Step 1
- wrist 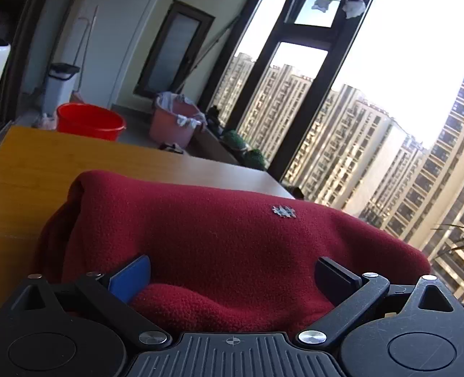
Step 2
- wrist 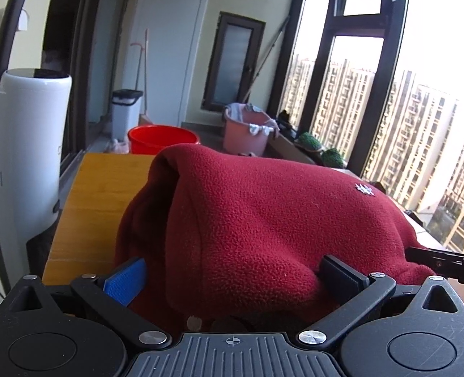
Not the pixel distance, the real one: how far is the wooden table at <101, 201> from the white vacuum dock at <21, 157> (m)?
That's roughly 0.13 m.
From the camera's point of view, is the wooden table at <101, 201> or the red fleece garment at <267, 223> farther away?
The farther one is the wooden table.
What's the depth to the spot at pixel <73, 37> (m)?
It's about 1.16 m away.
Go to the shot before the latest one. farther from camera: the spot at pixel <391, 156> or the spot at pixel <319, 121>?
The spot at pixel <319, 121> is farther.
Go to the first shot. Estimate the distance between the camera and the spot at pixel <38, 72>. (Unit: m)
Estimated at 1.75 m.
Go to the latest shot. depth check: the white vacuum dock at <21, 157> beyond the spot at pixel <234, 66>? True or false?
False
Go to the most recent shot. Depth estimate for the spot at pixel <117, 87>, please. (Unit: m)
Around 2.20 m.
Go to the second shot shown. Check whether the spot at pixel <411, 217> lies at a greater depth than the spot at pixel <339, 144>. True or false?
False
